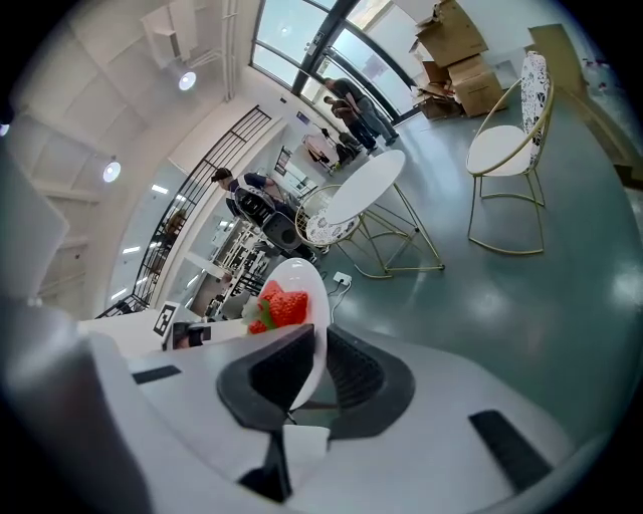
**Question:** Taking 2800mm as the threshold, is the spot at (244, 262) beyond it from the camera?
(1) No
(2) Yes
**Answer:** (2) Yes

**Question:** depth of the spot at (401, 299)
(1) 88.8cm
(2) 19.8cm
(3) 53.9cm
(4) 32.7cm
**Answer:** (1) 88.8cm

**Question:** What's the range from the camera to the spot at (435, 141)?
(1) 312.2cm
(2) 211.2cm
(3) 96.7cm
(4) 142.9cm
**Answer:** (4) 142.9cm

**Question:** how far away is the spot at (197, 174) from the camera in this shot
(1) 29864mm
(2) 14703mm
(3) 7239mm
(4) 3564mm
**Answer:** (4) 3564mm

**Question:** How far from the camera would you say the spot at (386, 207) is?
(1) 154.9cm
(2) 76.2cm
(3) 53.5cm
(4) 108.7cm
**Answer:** (1) 154.9cm

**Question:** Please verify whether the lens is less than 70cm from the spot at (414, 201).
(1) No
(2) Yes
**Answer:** (1) No

